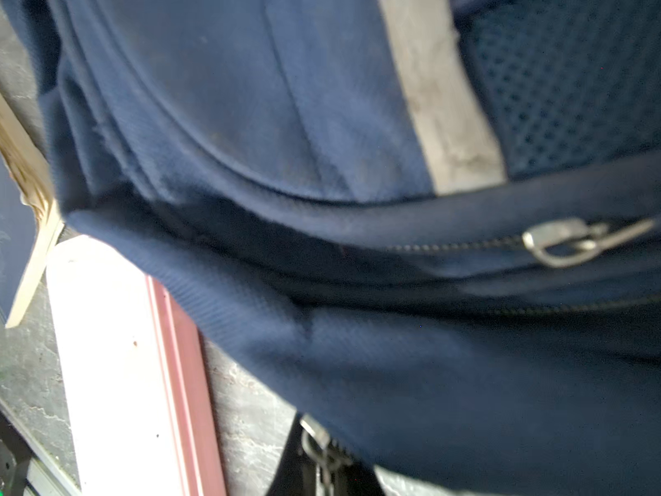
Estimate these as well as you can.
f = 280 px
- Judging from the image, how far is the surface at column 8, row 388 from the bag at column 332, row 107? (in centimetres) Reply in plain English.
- The distance separating the surface at column 8, row 388 and the bag at column 332, row 107 is roughly 38.2 cm.
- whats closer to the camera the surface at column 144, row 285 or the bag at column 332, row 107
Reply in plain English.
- Of the surface at column 144, row 285 and the bag at column 332, row 107, the one in front from the camera's view is the bag at column 332, row 107.
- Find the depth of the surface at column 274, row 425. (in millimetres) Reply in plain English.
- Looking through the camera, the surface at column 274, row 425 is about 151 mm away.
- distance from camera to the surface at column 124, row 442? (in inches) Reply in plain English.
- In camera coordinates, the surface at column 124, row 442 has a depth of 5.9 in.
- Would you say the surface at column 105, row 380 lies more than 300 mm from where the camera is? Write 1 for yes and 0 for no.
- 0
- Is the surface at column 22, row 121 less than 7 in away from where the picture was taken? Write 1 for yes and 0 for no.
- 0
